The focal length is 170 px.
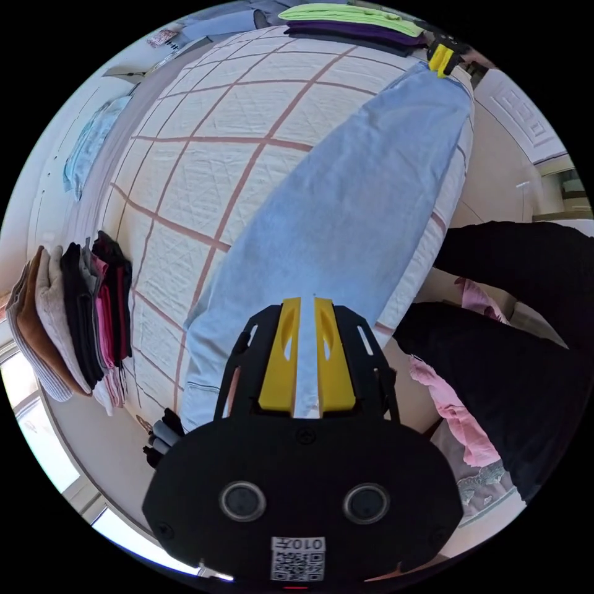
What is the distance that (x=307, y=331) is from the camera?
0.794 ft

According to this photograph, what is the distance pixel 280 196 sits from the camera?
200 mm
